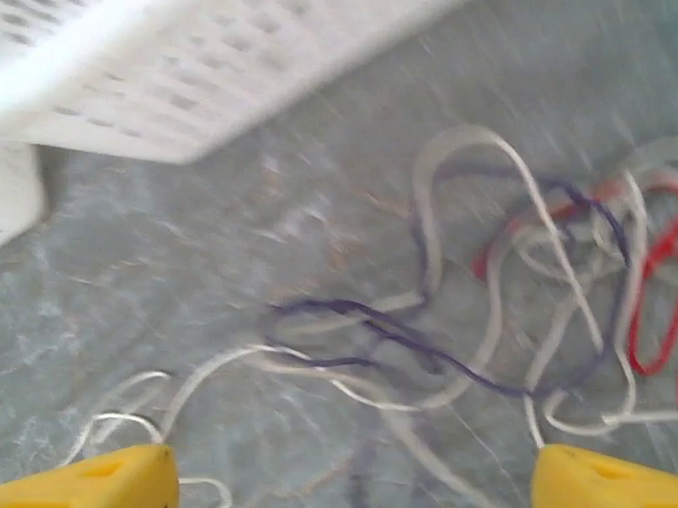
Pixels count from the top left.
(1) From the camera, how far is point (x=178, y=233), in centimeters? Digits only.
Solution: 23.3
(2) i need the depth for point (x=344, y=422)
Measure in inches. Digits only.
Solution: 7.2
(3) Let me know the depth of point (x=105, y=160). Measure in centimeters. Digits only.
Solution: 26.3
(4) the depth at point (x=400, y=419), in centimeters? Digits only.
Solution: 17.5
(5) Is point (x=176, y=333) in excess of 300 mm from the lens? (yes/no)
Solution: no
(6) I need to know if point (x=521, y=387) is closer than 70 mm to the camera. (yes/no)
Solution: no
